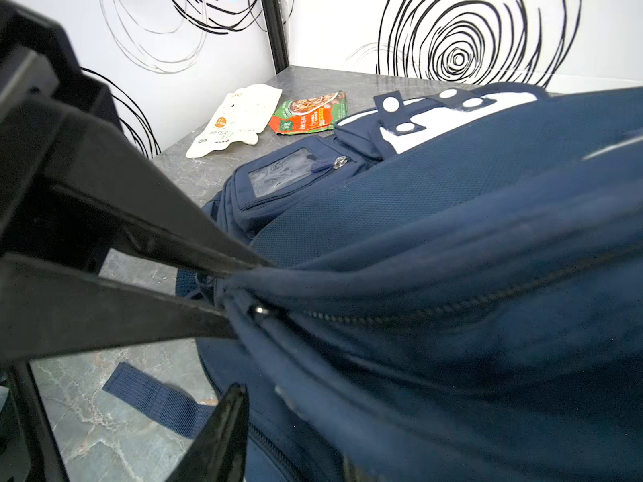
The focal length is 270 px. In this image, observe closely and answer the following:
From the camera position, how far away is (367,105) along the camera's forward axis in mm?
505

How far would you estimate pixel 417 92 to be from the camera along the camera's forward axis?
507 millimetres

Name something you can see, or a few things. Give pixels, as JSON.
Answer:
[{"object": "zip", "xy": [437, 308]}]

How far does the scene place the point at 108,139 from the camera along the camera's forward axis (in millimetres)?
62

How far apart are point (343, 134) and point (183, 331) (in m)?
0.26

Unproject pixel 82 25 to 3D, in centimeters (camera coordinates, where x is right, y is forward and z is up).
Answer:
(-38.8, 39.4, 32.8)

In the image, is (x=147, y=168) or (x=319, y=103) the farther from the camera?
(x=319, y=103)

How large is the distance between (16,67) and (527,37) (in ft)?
2.07

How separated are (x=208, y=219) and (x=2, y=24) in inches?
2.64

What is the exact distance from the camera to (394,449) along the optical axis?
6.0cm

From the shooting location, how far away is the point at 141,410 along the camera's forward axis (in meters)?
0.22

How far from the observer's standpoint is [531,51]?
474mm

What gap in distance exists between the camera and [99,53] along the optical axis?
0.42m

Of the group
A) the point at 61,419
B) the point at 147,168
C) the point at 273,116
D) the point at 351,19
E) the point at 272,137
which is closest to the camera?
the point at 147,168

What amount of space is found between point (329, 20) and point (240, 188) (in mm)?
554

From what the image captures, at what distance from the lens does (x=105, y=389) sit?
23.3cm

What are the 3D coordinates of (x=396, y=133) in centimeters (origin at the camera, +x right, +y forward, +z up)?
(6.8, 26.1, 9.5)

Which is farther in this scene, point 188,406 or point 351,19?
point 351,19
